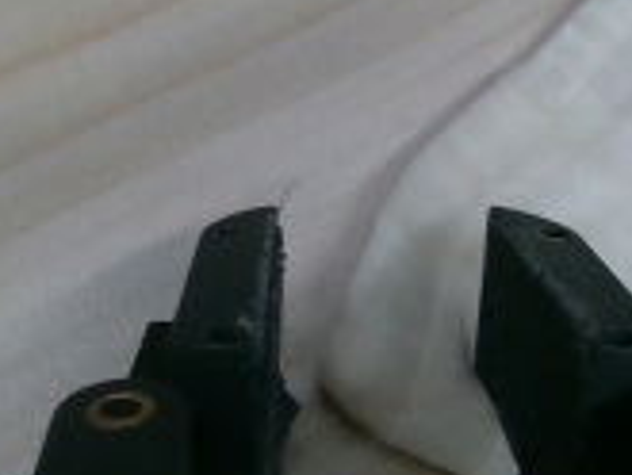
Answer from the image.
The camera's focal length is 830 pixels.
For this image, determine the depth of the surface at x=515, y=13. 13.5 centimetres
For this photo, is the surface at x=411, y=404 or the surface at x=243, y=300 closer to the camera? the surface at x=243, y=300
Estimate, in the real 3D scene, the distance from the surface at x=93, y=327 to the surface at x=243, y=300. 4.5 centimetres
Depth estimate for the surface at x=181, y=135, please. 12.6 centimetres
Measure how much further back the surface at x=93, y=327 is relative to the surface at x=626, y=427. 4.3 centimetres
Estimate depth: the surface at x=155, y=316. 11.7 centimetres
